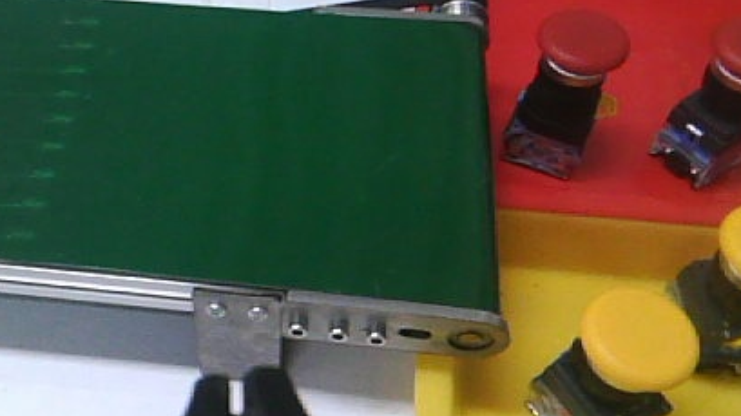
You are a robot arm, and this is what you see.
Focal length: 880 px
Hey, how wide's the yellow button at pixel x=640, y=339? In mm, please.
36 mm
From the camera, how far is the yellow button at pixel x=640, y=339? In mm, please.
295 mm
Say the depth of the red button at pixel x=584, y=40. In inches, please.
14.9 in
